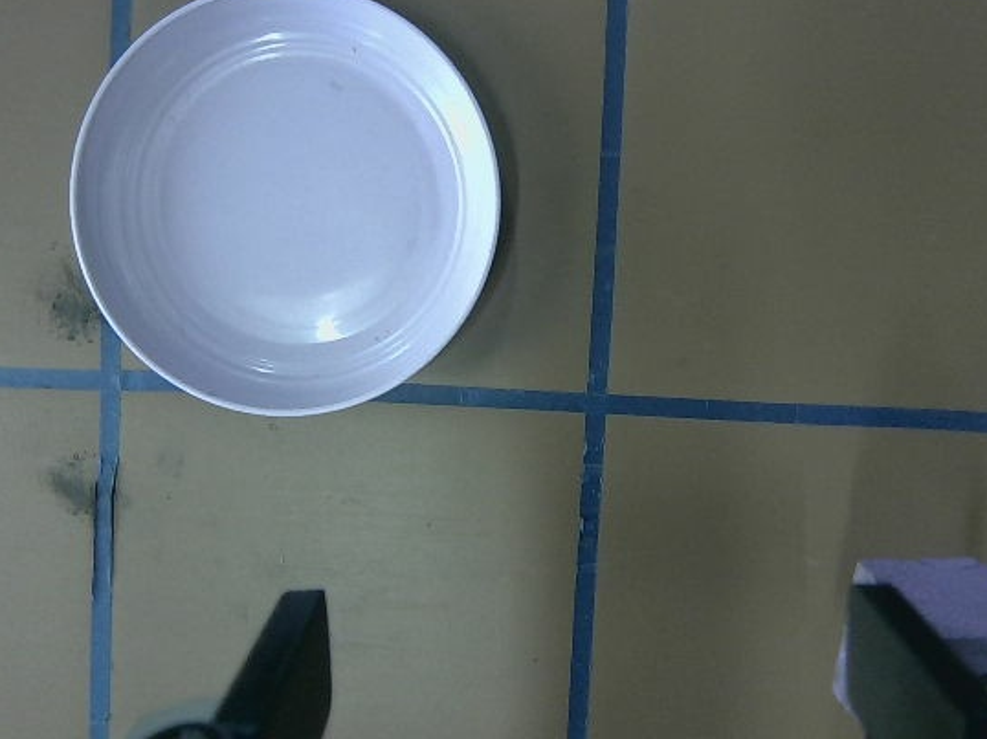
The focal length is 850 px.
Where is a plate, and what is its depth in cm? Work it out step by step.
Pixel: (285, 197)
Endpoints: (70, 198), (499, 198)
Apparent span = 499 - 70 = 429 px
True span ≈ 19.7 cm
Depth = focal length * true span / apparent span = 850 * 19.7 / 429 = 39.0 cm
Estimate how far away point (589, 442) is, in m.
0.412
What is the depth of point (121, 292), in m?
0.395
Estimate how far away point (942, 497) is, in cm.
41.0
